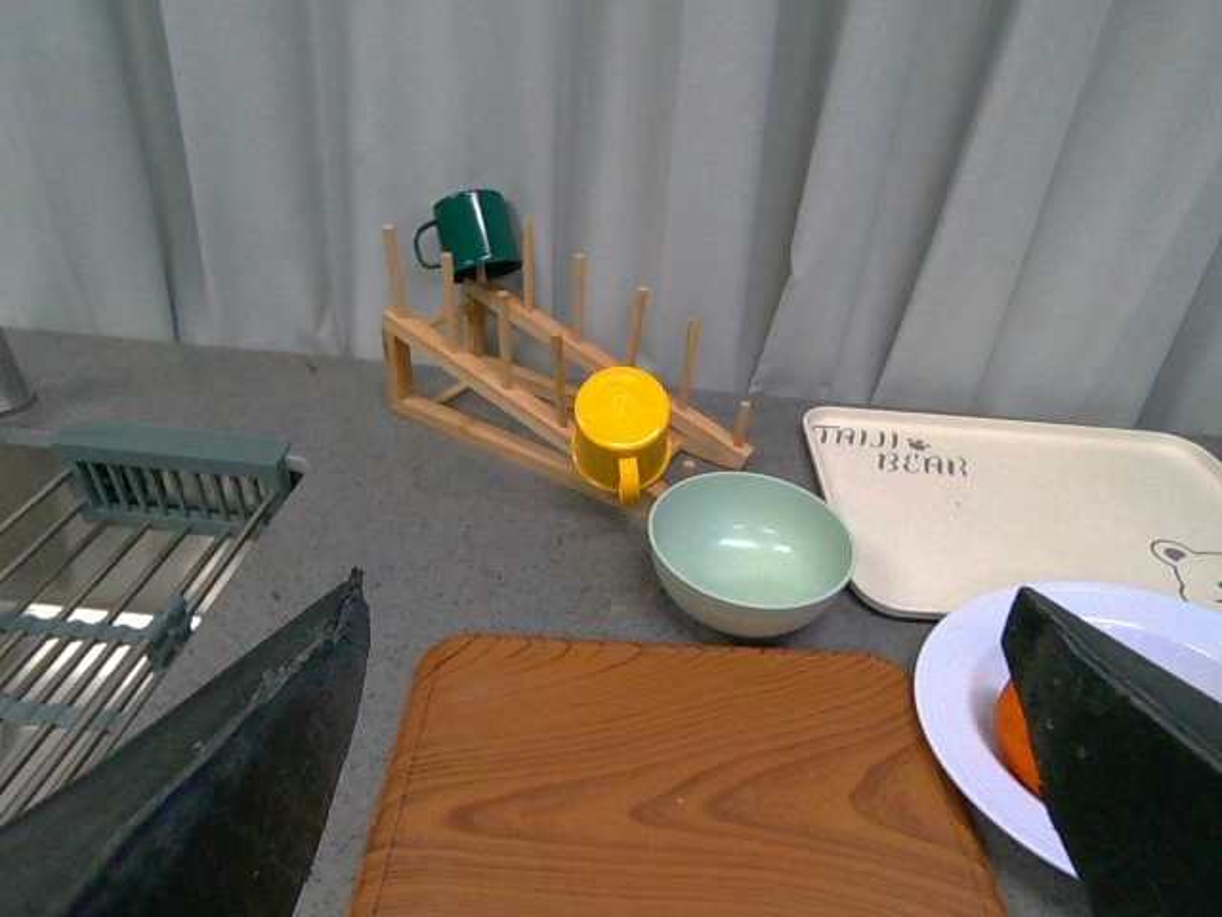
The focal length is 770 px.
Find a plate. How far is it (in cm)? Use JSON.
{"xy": [965, 709], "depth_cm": 43.2}
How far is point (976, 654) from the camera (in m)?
0.47
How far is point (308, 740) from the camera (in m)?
0.08
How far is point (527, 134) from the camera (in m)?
0.67
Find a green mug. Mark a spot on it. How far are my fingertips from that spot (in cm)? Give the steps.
Where the fingertips would meet: at (687, 608), depth ≈ 10.2 cm
Green mug: at (472, 230), depth ≈ 69.1 cm
Ahead = object depth - fingertip depth = 69.1 - 10.2 = 58.9 cm
Right of the fingertips ≈ -13.5 cm
Down from the fingertips ≈ -23.6 cm
Straight-line distance = √(ahead² + right² + down²) = √(58.9² + (-13.5)² + (-23.6)²) = 64.9 cm
